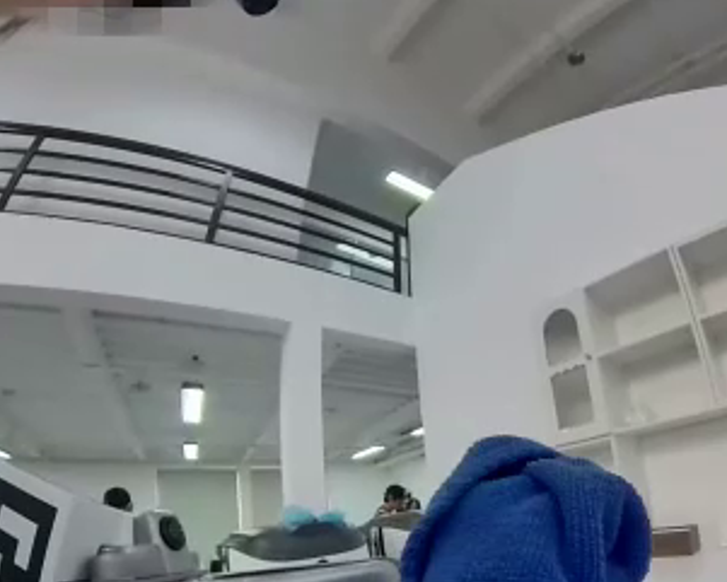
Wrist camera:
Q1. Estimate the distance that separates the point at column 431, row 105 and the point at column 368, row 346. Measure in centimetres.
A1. 343.1

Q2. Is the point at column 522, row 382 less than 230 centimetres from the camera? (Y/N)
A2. Y

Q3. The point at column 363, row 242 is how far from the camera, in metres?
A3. 3.512

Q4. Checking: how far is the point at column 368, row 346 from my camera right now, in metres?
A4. 2.895

